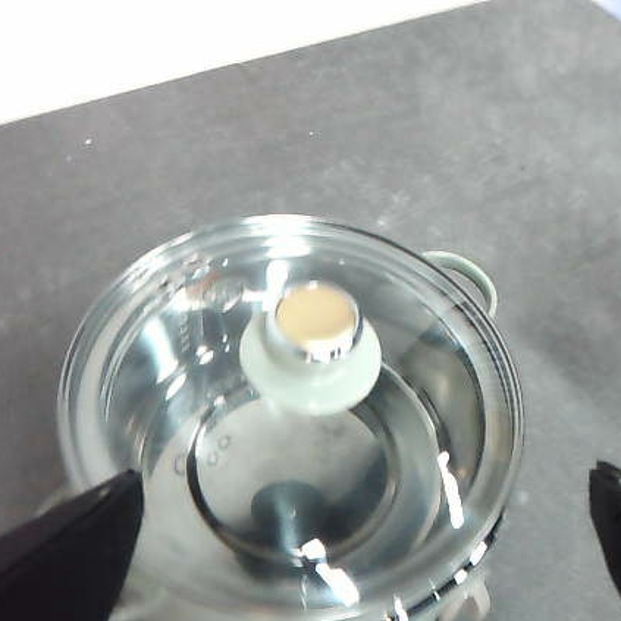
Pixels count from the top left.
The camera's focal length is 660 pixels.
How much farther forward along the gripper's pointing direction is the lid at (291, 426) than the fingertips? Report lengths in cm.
31.3 centimetres
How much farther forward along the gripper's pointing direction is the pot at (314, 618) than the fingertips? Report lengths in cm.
11.8 centimetres
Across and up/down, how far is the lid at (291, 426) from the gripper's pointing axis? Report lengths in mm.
left: 55 millimetres, down: 144 millimetres
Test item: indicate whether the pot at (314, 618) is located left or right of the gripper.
left
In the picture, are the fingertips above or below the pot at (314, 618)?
above
